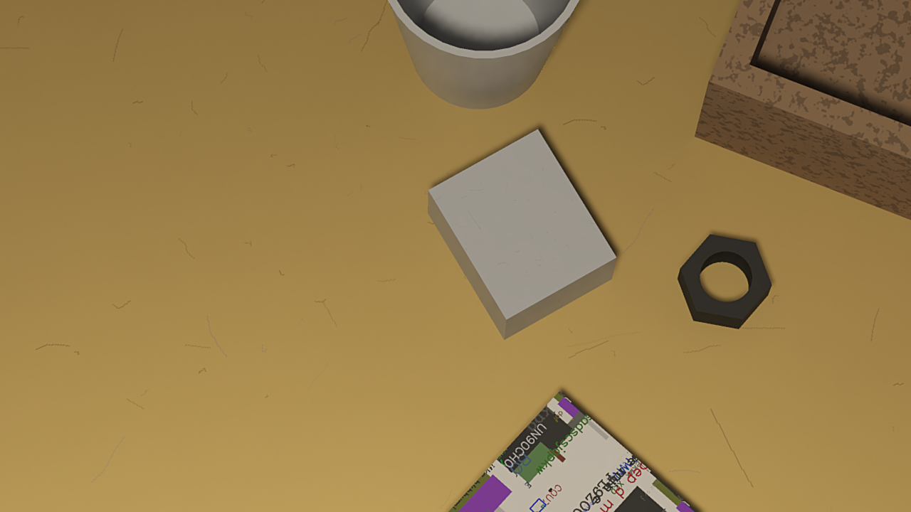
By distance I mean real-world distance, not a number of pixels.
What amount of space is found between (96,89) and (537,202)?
0.623 ft

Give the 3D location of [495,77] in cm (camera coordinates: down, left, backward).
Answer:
(-7.0, -1.5, -145.9)

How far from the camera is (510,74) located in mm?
1461

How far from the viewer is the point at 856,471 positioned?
58.60 inches

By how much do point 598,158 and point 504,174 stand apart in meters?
0.055

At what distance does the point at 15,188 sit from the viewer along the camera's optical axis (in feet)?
4.967

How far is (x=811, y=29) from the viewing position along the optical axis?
1.532 m

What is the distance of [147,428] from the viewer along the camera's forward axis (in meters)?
1.489

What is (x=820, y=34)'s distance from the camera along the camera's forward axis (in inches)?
60.30

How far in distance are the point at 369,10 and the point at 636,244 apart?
0.147m

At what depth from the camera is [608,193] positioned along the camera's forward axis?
1.516 meters

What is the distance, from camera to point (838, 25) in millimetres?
1533

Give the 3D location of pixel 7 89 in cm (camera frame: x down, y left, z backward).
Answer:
(-6.7, 18.2, -152.5)

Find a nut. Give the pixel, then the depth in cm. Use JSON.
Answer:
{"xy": [736, 257], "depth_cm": 149.7}

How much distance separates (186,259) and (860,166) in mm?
272
